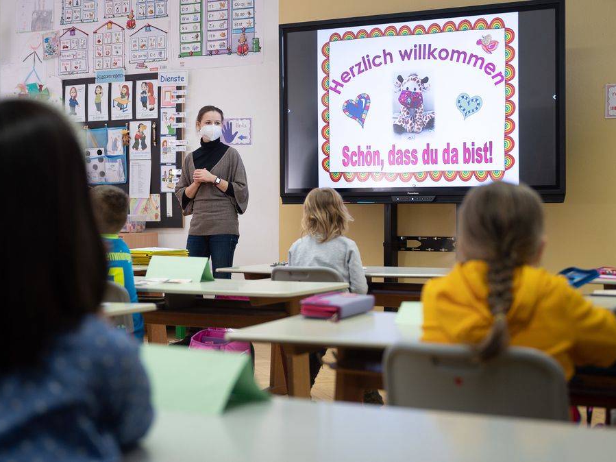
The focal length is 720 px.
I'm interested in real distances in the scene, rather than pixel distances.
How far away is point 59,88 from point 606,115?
162 inches

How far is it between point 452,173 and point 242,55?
1.84 m

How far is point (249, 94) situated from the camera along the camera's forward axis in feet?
17.2

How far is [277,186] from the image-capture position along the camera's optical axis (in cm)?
519

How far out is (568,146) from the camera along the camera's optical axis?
174 inches

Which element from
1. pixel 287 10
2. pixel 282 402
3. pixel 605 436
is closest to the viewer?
pixel 605 436

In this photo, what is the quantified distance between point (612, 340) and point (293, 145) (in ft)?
12.2

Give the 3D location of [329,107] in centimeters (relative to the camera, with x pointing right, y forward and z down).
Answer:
(14, 473, -81)

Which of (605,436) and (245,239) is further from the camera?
(245,239)

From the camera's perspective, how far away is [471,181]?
4414mm

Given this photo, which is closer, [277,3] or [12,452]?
[12,452]

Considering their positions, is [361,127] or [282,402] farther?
[361,127]

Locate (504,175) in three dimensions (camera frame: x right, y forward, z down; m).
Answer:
(1.19, 4.34, -0.34)

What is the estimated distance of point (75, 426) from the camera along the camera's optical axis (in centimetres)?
70

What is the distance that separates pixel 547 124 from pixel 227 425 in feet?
12.3

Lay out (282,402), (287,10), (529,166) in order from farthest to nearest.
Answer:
(287,10) → (529,166) → (282,402)

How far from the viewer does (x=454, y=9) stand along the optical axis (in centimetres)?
447

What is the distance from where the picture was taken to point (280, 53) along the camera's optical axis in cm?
482

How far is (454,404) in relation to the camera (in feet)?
3.94

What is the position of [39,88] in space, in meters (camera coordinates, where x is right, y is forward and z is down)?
(-2.19, 5.90, -1.17)

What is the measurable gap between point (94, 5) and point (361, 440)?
5.59m

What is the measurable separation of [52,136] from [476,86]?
3996 mm

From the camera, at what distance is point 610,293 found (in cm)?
241
